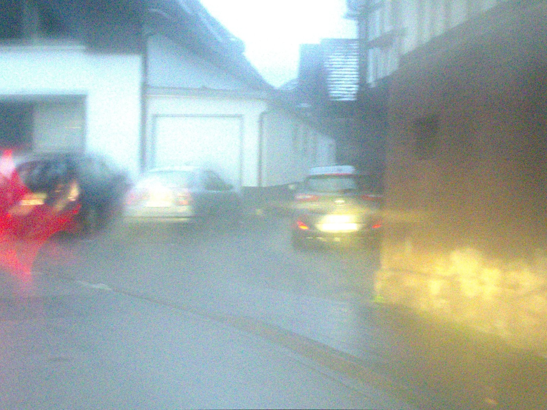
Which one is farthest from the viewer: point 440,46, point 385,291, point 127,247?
point 127,247

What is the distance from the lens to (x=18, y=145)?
96.9 feet

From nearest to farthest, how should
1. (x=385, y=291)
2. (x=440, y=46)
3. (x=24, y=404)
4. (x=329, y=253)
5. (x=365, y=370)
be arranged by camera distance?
(x=24, y=404) → (x=365, y=370) → (x=440, y=46) → (x=385, y=291) → (x=329, y=253)

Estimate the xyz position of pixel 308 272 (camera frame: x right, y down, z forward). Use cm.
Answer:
(50, 98, 1701)

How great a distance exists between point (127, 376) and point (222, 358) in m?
1.08

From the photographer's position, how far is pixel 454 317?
11.1 meters

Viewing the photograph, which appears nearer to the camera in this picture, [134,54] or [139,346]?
[139,346]

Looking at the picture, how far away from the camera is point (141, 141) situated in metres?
28.9

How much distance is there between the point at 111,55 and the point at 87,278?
529 inches

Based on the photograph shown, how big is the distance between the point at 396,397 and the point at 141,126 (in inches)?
847

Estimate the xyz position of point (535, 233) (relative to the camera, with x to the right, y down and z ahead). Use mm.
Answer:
(2079, 227, 9278)

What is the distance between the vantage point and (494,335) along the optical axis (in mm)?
10043

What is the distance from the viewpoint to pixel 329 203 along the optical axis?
2077cm

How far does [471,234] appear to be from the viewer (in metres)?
10.8

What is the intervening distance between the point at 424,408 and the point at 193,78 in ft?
84.6

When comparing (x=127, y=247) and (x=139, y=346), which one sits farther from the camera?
(x=127, y=247)

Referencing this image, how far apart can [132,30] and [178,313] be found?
17.0 metres

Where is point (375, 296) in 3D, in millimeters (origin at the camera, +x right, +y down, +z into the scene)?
(1225, 1090, 14025)

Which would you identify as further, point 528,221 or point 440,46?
point 440,46

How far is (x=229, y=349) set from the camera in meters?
10.4

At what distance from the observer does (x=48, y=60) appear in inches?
1155

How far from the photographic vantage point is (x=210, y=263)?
18.8 m

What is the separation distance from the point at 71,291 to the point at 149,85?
562 inches
